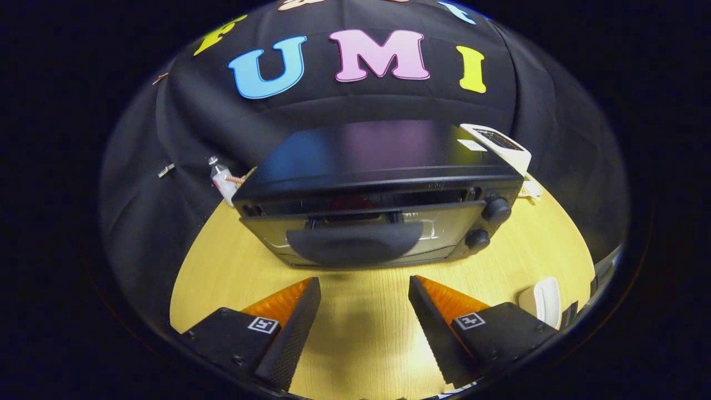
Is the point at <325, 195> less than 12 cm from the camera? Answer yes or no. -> no
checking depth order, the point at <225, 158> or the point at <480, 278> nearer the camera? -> point at <480, 278>
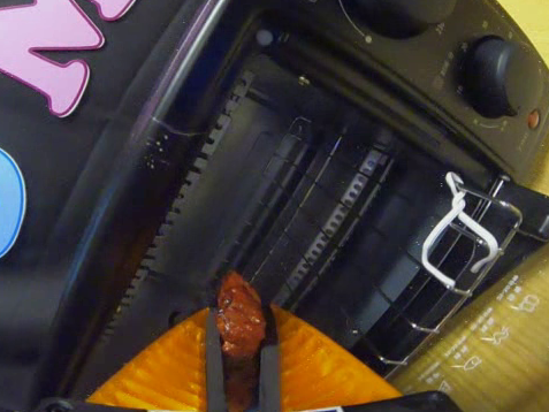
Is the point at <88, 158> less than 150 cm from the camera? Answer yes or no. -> yes
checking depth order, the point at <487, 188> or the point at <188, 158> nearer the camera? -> point at <188, 158>
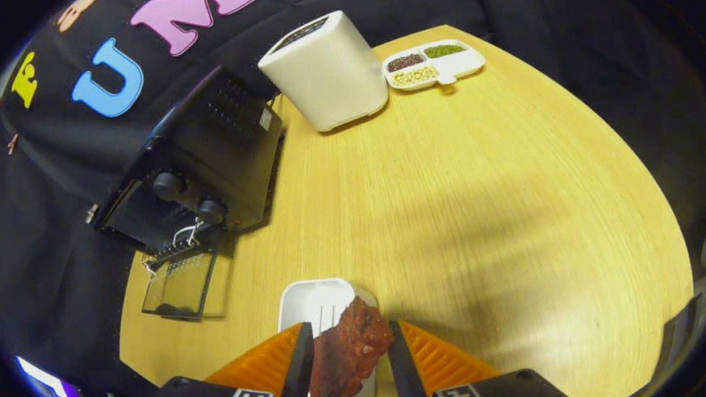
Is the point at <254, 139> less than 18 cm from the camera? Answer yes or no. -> no
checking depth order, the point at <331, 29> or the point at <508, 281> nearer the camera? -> point at <508, 281>
